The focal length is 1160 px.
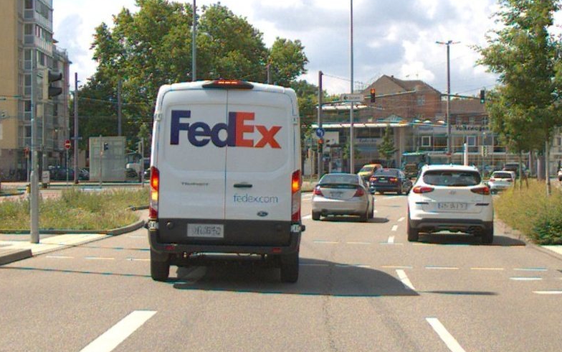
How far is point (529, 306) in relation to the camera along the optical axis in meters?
13.3

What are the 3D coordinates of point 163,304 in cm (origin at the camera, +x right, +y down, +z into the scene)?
(-130, 136, 1281)

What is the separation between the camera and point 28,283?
14952 millimetres

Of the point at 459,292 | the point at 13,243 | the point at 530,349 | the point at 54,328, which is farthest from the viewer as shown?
the point at 13,243

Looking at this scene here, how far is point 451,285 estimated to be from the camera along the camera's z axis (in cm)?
1563

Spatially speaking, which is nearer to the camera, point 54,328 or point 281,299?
point 54,328

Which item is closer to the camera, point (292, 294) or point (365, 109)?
point (292, 294)

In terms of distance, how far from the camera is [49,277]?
15741mm

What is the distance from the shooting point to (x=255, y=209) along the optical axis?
14.3 meters

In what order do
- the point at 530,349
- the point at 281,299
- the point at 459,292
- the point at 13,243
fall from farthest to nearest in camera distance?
the point at 13,243
the point at 459,292
the point at 281,299
the point at 530,349

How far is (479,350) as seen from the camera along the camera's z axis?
10.0 meters

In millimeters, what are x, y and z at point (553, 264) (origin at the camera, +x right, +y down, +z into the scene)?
(4563, 1415, 19462)

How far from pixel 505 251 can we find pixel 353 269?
543 centimetres

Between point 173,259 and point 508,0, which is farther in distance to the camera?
point 508,0

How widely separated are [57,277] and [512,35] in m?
17.4

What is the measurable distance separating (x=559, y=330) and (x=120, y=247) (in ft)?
39.8

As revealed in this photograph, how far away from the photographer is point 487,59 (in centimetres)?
2962

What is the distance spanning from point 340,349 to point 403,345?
0.61 metres

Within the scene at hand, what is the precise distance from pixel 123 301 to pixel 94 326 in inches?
82.2

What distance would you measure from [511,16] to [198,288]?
59.6ft

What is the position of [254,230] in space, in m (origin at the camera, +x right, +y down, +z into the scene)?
(-0.33, 0.64, 14.29)

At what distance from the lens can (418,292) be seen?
48.1 feet

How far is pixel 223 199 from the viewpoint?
14.3m
